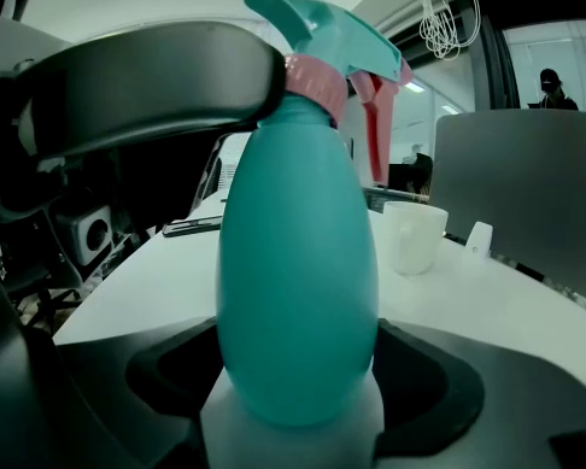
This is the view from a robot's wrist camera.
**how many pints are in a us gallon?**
8 pints

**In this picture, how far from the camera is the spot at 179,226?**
36.6 cm

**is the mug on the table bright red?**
no, the mug on the table is white.

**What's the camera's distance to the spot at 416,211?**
21.2 cm

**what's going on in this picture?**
a teal spray bottle with a pink collar and trigger is right in front of a dark gripper, with a white table, a mug and an office space behind it.

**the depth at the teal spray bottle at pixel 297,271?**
5.0 cm

